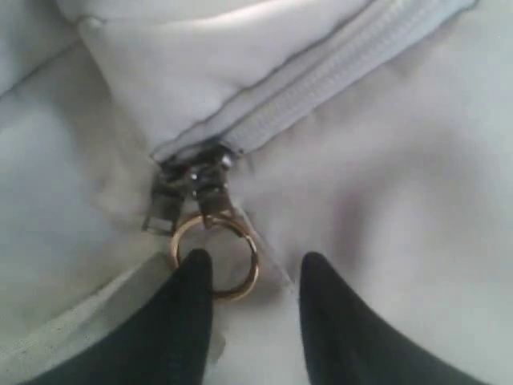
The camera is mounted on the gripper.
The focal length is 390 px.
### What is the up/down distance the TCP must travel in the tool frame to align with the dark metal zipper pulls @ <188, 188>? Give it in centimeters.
For the arm to point straight at the dark metal zipper pulls @ <188, 188>, its up/down shift in the gripper's own frame is 2.1 cm up.

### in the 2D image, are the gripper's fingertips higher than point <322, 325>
Yes.

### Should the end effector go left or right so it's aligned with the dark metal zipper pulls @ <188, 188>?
For alignment with the dark metal zipper pulls @ <188, 188>, the direction of travel is left.

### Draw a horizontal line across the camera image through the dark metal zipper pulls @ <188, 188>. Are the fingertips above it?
No.

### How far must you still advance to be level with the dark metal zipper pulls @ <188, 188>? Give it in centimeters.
Projected onto the approach axis, the distance from the fingertips to the dark metal zipper pulls @ <188, 188> comes to 2.4 cm.

